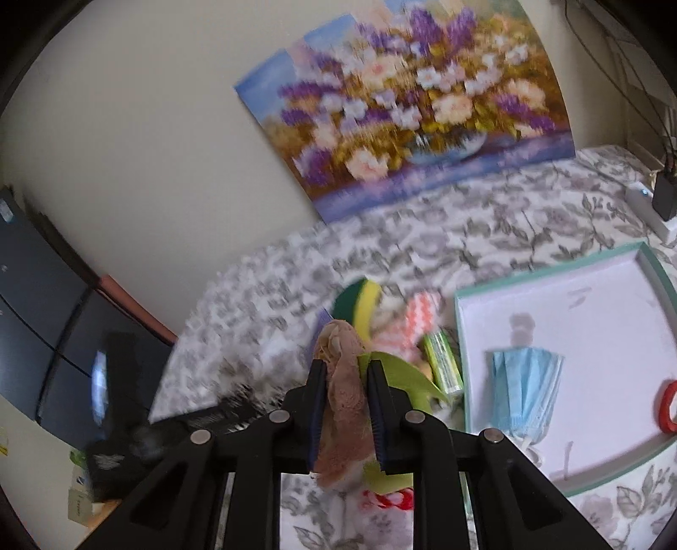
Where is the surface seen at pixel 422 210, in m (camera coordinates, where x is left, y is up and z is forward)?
(-0.147, 0.161, 0.444)

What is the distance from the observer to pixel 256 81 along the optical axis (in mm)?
361

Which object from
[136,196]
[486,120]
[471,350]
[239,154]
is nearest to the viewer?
[471,350]

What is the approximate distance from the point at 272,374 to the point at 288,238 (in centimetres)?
38.7

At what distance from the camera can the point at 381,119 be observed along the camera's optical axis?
392mm

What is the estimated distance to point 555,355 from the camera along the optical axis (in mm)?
177

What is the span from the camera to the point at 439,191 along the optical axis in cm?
45.4

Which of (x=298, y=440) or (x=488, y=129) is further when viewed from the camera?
(x=488, y=129)

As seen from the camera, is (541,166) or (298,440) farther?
(541,166)

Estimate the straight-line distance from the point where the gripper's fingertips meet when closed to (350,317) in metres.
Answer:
0.19

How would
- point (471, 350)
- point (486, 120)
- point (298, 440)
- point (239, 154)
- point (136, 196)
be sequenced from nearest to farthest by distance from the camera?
1. point (298, 440)
2. point (471, 350)
3. point (486, 120)
4. point (239, 154)
5. point (136, 196)

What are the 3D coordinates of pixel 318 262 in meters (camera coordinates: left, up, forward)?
(0.049, 0.072, 0.516)

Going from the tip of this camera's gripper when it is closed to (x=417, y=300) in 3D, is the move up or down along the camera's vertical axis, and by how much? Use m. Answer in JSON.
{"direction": "up", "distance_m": 0.034}

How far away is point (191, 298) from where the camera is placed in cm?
105.8

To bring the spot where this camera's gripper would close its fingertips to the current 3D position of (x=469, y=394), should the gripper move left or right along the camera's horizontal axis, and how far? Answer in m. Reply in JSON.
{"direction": "right", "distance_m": 0.118}

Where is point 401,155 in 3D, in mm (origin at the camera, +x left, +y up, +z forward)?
(-112, 272, 435)

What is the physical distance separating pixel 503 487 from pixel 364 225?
1.669 ft

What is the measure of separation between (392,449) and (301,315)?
15.14 inches

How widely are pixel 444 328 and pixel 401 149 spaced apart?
34.4 cm

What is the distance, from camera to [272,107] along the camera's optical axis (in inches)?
15.87

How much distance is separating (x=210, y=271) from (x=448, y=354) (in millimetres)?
904

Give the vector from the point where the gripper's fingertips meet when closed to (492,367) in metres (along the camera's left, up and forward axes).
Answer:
(-0.152, -0.035, 0.099)

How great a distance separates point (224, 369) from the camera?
1.468ft

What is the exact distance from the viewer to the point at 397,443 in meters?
0.07

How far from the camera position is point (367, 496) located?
21.1cm

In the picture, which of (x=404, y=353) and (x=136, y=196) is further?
(x=136, y=196)

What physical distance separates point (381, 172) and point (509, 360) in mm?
413
